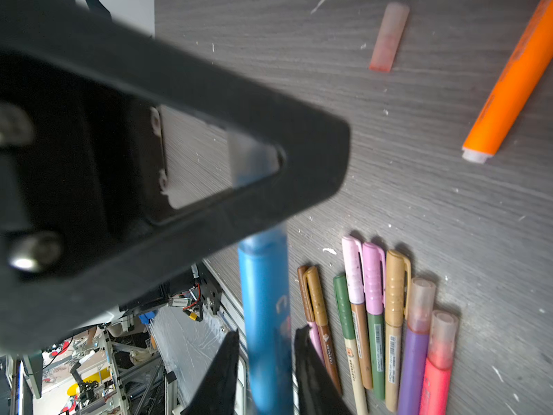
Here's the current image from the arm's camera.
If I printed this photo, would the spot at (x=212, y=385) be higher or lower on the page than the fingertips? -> In the photo, the spot at (x=212, y=385) appears lower than the fingertips.
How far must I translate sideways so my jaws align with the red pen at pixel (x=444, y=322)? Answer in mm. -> Probably 123 millimeters right.
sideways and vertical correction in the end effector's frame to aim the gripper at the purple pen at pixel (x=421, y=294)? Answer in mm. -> Move the gripper 112 millimeters right and 40 millimeters down.
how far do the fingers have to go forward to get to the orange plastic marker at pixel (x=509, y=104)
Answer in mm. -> 70 millimeters along the approach axis.
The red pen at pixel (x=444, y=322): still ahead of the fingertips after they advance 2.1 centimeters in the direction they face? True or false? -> True
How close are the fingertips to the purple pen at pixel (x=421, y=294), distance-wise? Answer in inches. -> About 5.3 inches straight-line.
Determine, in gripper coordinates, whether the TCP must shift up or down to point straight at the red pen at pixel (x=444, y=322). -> In the gripper's frame, the vertical direction toward the red pen at pixel (x=444, y=322) is down.
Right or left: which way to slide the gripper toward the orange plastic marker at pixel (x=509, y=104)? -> Looks like right.
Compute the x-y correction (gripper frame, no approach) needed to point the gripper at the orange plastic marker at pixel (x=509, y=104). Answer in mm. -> You'd move 128 millimeters right and 79 millimeters up.
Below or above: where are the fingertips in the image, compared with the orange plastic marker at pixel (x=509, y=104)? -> In the image, the fingertips are below the orange plastic marker at pixel (x=509, y=104).
